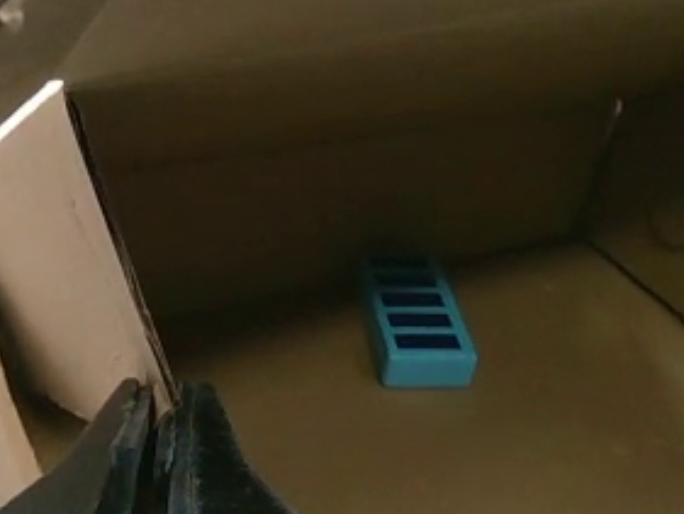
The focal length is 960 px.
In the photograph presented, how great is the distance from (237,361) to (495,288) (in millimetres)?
106

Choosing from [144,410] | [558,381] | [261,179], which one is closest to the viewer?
[144,410]

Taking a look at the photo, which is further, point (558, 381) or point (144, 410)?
point (558, 381)

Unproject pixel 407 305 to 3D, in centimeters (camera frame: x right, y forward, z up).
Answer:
(2.1, 33.0, -1.7)

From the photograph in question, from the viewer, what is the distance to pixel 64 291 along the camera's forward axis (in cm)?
17.1

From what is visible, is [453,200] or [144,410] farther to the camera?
[453,200]

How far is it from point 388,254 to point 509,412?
69 mm

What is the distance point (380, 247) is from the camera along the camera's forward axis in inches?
13.54

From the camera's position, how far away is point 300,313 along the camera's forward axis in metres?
0.33

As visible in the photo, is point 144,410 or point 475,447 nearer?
point 144,410

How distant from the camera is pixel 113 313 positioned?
14.9 centimetres

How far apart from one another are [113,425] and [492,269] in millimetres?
264

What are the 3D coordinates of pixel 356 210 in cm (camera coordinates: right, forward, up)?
(0.4, 32.6, 1.5)

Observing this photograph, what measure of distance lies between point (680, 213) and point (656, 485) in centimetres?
10.1

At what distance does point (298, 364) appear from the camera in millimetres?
312

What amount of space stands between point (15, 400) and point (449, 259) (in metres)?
0.20

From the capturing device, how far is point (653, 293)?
14.70 inches

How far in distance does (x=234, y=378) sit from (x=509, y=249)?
131 mm

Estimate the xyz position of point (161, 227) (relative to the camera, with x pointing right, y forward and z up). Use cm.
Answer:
(-5.5, 28.5, 0.9)

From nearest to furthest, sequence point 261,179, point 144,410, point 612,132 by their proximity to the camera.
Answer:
point 144,410, point 261,179, point 612,132

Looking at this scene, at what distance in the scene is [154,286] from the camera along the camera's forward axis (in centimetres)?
30.0

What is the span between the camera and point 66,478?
9.8 cm

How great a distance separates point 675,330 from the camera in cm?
36.4
